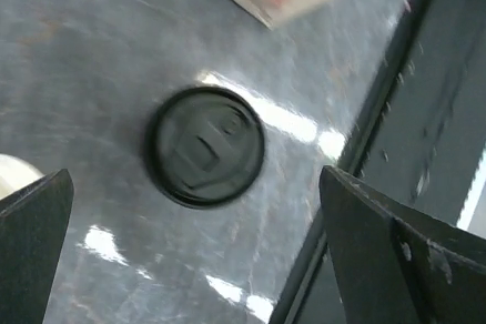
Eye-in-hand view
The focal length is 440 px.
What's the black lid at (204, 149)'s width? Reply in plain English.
Edge to edge, the black lid at (204, 149) spans 0.083 m.
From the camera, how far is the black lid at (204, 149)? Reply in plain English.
Judging by eye, the black lid at (204, 149) is 0.295 m from the camera.
